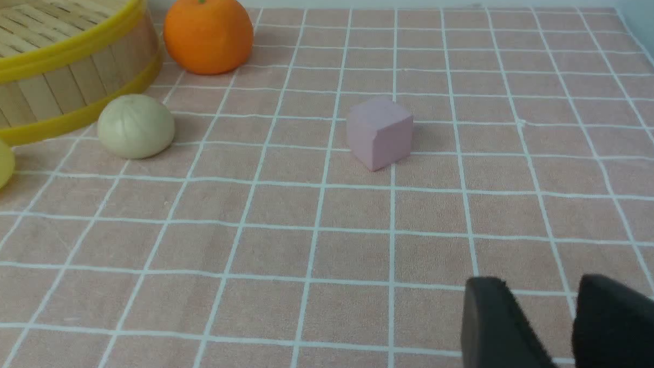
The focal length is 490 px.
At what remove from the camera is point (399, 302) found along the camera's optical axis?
0.268 m

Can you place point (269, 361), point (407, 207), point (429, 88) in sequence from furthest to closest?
point (429, 88) > point (407, 207) > point (269, 361)

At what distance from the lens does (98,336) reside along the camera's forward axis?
10.55 inches

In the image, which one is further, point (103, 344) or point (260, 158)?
point (260, 158)

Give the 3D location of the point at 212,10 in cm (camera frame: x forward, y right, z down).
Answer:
(42.3, -9.6, -14.7)

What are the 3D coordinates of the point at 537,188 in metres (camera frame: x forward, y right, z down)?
(0.321, 0.139, 0.003)

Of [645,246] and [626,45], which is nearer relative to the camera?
[645,246]

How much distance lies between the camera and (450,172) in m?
0.333

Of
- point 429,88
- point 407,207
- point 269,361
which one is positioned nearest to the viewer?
point 269,361

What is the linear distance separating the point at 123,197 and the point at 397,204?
189mm

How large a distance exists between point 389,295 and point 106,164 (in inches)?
9.32

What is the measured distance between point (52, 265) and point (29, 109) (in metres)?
0.139

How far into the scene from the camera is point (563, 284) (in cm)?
26.8

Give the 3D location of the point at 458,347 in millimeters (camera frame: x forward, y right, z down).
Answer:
(246, 67, 83)

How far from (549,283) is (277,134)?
21.9 cm

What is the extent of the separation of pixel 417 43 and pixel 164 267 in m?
0.309

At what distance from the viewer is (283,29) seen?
1.686 ft

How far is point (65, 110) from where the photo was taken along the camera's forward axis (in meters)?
0.391

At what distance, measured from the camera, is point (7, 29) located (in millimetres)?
478

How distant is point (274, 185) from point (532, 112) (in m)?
0.210

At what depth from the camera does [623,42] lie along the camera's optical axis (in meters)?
0.458

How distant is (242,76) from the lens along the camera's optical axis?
449 millimetres

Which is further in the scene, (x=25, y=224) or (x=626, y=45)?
(x=626, y=45)
